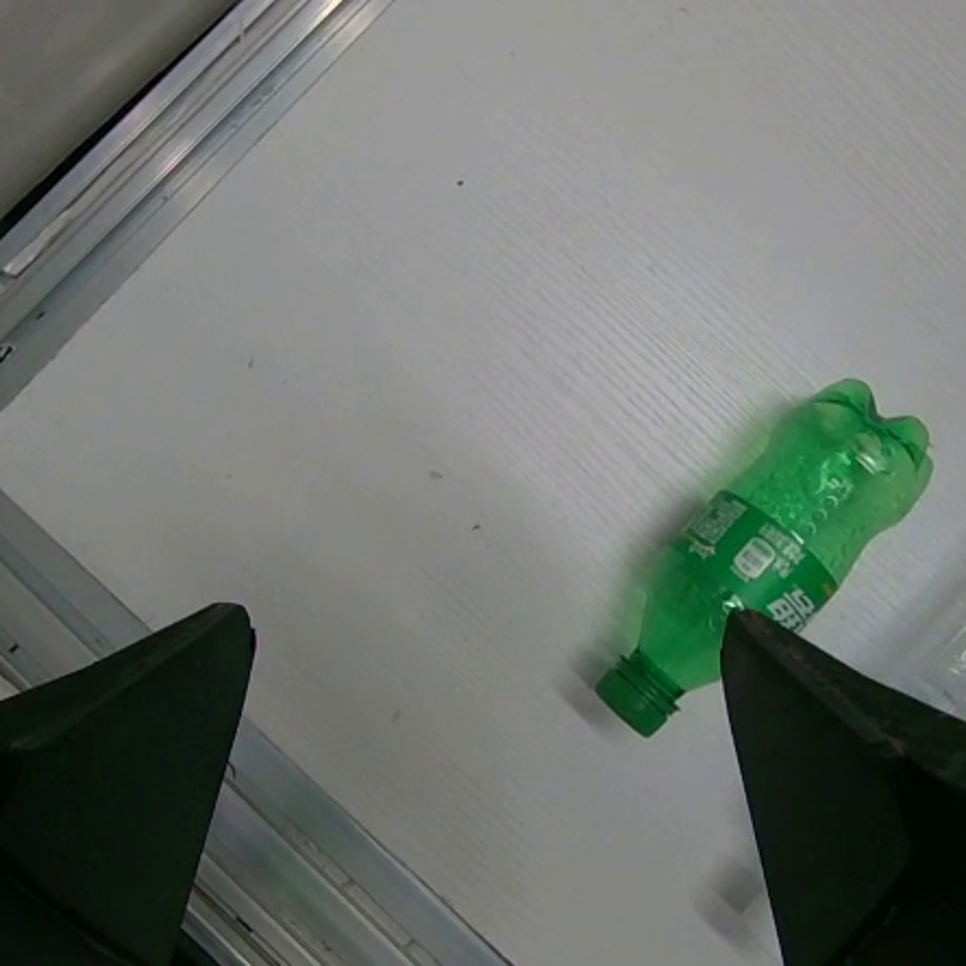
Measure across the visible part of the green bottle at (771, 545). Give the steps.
Actual span ≈ 15.3 cm
Endpoints: (618, 714), (886, 420)
Span in the image = √((886 - 618)² + (714 - 420)²) = 398 px
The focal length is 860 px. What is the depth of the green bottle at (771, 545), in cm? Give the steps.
Distance = focal length · actual span / span in the image = 860 · 15.3 / 398 = 33.1 cm
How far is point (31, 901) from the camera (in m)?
0.083
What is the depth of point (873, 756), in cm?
8.7
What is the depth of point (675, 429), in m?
0.369
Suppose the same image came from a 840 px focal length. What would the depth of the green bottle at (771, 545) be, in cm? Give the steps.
Distance = focal length · actual span / span in the image = 840 · 15.3 / 398 = 32.3 cm
